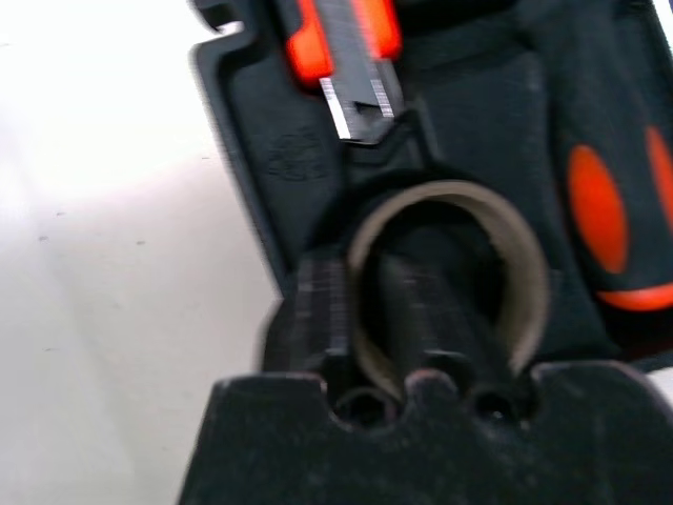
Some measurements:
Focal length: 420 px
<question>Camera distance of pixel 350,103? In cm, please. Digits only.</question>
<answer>9.5</answer>
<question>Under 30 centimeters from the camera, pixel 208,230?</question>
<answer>Yep</answer>
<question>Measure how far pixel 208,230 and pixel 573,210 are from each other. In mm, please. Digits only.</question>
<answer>96</answer>
